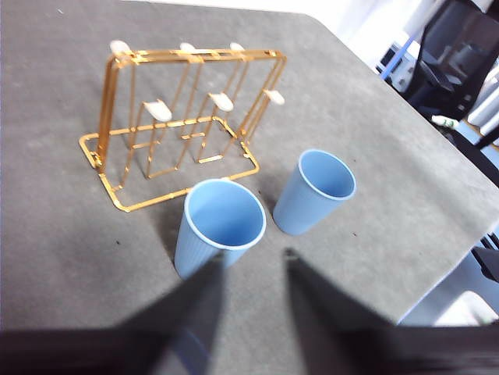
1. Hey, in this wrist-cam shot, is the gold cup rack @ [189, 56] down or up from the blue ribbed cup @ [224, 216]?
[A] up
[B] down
A
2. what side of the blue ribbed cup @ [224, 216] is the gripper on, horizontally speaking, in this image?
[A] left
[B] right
B
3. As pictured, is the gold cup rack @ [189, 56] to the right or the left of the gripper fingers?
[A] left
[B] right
A
